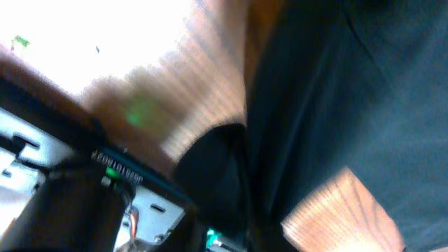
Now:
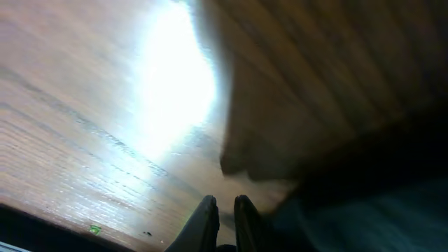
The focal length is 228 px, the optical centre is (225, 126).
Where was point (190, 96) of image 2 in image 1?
out of view
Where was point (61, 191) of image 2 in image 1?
out of view
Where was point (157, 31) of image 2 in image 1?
out of view
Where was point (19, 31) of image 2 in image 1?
out of view
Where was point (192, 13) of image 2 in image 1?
out of view
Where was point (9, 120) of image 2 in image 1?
out of view
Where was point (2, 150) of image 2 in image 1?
out of view
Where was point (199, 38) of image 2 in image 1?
out of view
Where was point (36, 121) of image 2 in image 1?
out of view
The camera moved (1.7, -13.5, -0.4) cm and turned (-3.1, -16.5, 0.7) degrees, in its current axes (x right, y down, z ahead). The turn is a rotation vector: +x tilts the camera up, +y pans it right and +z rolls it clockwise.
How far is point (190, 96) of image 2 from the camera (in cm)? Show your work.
Match in image 1: out of view, so can't triangulate
Depth by eye ≈ 7.9 cm
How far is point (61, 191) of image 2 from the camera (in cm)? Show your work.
Match in image 1: out of view, so can't triangulate
Depth by eye ≈ 13.8 cm
